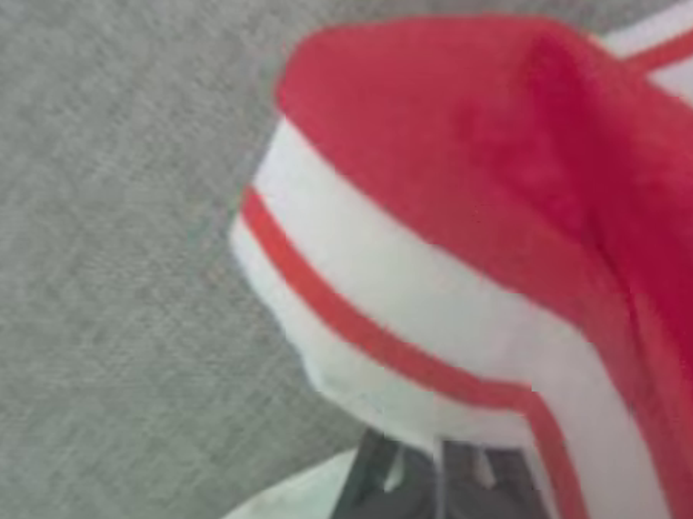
Need depth of the point at (643, 343) from the camera.
8.7 cm.

What depth does the camera see the point at (509, 357) at?
8.7 cm.

Okay, the point at (659, 450) versus the point at (202, 206): which one's closer to the camera?
The point at (659, 450).

